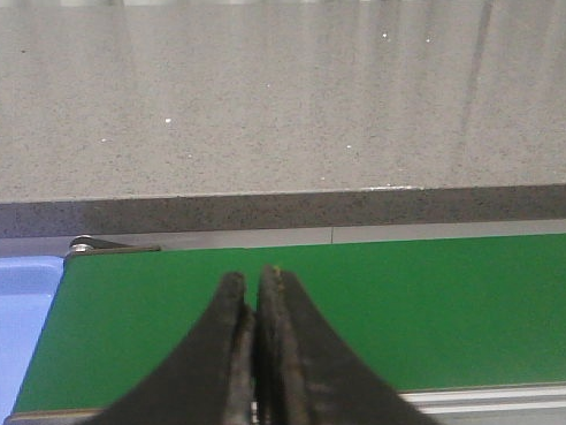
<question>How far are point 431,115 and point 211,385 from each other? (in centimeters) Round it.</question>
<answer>61 cm.</answer>
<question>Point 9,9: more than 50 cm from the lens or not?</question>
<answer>Yes.</answer>
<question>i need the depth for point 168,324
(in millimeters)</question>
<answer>407 mm.</answer>
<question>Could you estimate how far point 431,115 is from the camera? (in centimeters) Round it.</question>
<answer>64 cm.</answer>
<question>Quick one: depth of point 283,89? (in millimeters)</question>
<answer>701 mm.</answer>
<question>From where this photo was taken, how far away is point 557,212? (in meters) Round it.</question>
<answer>0.54 m.</answer>
